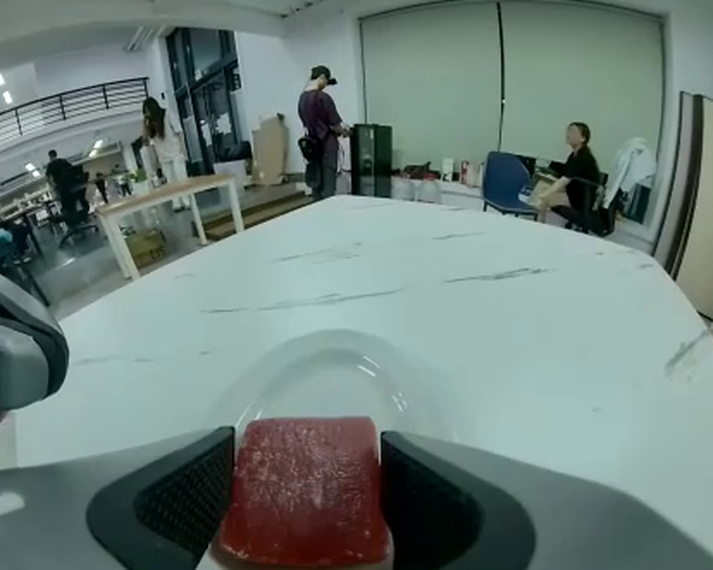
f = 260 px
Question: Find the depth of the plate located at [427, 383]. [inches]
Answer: 6.5 in.

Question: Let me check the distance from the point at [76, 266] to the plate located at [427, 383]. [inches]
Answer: 168.0 in.

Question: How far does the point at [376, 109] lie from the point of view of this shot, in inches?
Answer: 128.1 in.

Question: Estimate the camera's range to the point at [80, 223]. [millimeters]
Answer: 2644 mm.

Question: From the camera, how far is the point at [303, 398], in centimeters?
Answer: 15.0 cm.

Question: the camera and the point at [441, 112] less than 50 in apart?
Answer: No.

